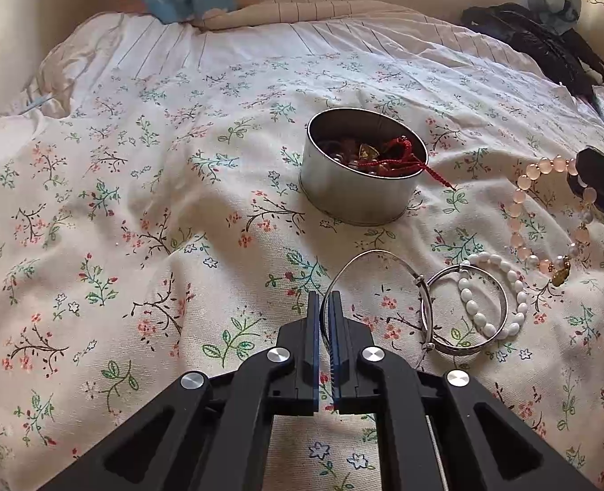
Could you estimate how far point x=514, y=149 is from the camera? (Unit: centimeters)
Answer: Maybe 23.2cm.
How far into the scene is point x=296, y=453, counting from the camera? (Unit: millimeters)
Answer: I'd say 95mm.
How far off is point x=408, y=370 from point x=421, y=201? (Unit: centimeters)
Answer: It's about 18.5cm.
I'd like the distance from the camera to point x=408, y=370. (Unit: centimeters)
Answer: Maybe 6.9cm.
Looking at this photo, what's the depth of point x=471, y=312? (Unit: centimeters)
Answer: 15.0cm, roughly.
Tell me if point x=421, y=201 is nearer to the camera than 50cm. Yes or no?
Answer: Yes.
